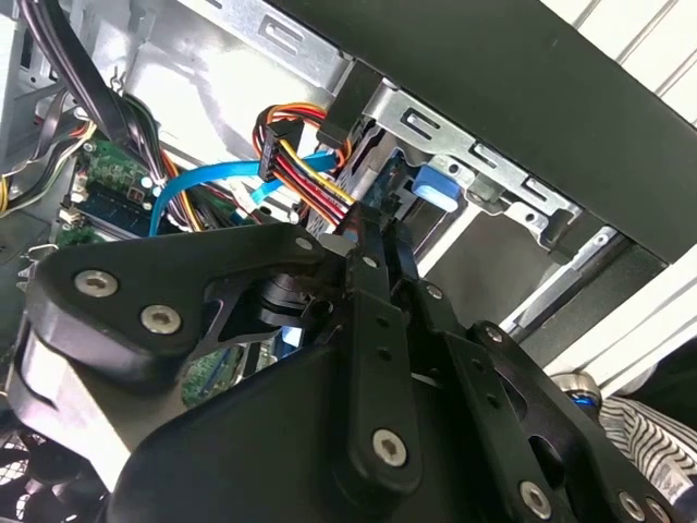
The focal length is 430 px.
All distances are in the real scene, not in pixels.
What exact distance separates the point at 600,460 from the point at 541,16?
106mm

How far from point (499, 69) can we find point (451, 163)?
3.6cm

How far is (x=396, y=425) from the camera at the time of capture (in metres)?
0.067

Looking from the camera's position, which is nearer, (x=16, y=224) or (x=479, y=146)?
(x=479, y=146)

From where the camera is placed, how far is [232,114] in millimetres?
297

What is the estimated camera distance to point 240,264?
92 mm

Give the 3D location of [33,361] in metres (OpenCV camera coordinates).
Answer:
(-0.050, 0.016, 0.069)

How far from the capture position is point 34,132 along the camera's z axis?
0.748ft

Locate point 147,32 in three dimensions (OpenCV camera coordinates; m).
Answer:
(-0.100, -0.114, 0.215)

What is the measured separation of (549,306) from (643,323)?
0.303 meters

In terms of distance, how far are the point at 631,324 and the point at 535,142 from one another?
13.88 inches

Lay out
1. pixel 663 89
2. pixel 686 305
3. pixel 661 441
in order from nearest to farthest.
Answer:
pixel 663 89, pixel 686 305, pixel 661 441

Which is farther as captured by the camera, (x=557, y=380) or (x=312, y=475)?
(x=557, y=380)

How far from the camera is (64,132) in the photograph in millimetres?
249

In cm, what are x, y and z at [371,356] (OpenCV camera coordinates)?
(0.5, 1.8, 7.9)

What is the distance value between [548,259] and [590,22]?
0.616 feet

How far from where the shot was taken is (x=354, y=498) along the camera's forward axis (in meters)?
0.060

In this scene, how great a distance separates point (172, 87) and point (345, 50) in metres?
0.215

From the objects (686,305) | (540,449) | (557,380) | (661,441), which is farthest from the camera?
(661,441)

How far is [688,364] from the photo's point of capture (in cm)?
64.8

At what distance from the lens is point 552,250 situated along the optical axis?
15.5 centimetres

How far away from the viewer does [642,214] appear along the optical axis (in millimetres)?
140

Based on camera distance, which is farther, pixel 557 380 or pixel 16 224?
pixel 557 380
